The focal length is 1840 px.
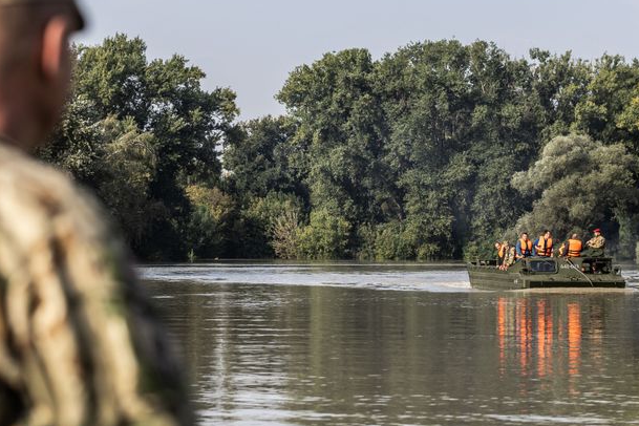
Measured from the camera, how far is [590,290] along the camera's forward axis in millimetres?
47443

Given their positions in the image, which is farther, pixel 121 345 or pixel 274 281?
pixel 274 281

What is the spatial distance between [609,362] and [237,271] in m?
54.2

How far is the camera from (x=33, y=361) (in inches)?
89.8

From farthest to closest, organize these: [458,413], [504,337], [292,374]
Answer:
[504,337] > [292,374] > [458,413]

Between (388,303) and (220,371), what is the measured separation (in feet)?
68.9

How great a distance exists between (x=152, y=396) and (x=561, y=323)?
3081 centimetres

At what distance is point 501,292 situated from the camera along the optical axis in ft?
161

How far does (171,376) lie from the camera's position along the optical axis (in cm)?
235

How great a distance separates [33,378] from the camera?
2289 mm

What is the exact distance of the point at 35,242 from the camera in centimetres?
228

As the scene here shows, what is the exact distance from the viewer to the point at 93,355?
2284 millimetres

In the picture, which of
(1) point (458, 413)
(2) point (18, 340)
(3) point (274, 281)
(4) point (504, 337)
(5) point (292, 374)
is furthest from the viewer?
(3) point (274, 281)

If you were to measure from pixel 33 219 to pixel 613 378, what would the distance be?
732 inches

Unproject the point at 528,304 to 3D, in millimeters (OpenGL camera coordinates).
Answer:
(4565, -2008, -40524)

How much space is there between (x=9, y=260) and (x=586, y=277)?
45.8 metres

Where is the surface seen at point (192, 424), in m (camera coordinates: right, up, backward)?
(-0.16, -0.27, -2.37)

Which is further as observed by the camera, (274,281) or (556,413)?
(274,281)

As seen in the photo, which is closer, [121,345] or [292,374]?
[121,345]

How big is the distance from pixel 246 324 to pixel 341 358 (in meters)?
8.51

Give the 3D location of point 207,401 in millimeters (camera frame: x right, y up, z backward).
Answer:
(-1048, -1759, -17214)

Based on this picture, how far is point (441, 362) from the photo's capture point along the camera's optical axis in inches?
900

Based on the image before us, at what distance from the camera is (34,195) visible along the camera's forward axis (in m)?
2.31
